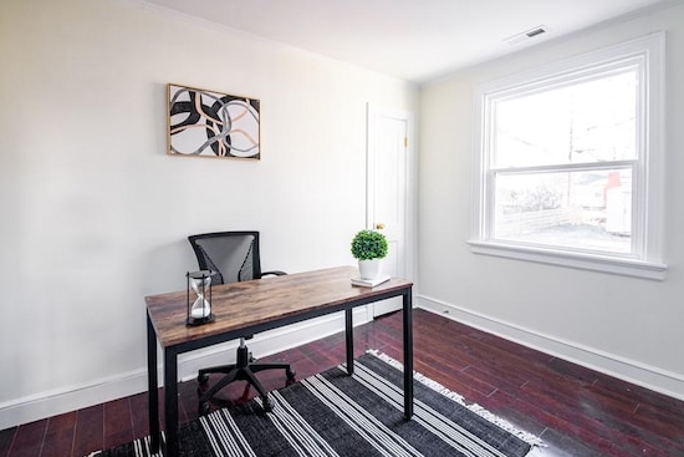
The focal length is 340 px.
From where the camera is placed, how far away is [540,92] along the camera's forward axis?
2.87 m

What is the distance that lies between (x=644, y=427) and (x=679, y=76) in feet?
7.03

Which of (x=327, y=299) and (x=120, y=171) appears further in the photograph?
(x=120, y=171)

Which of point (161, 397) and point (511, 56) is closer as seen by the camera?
point (161, 397)

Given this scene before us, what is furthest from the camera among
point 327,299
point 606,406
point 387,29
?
point 387,29

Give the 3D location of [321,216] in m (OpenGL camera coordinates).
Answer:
(-0.18, 0.12, -3.13)

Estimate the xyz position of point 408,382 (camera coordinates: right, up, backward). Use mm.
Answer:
(382, -874, -1964)

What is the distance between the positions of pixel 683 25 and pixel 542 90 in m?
0.89

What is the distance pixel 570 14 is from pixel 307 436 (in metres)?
3.16

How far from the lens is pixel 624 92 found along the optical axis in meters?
2.39

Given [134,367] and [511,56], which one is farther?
[511,56]

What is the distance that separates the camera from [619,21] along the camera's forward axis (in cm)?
232

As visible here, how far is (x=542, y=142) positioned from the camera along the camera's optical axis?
2.90 m

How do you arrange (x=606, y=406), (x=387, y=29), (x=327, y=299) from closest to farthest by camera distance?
(x=327, y=299) < (x=606, y=406) < (x=387, y=29)

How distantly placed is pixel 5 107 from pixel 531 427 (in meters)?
3.38

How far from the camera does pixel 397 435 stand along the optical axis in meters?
1.86

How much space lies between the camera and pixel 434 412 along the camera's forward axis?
2.04 metres

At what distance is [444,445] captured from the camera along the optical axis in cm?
178

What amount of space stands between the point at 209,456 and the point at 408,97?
3543 millimetres

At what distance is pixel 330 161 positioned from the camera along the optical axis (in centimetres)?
315

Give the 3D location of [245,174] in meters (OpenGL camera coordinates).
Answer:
(-0.75, 0.42, -2.68)

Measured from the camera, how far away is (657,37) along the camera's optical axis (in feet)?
7.10

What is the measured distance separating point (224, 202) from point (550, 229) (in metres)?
2.69
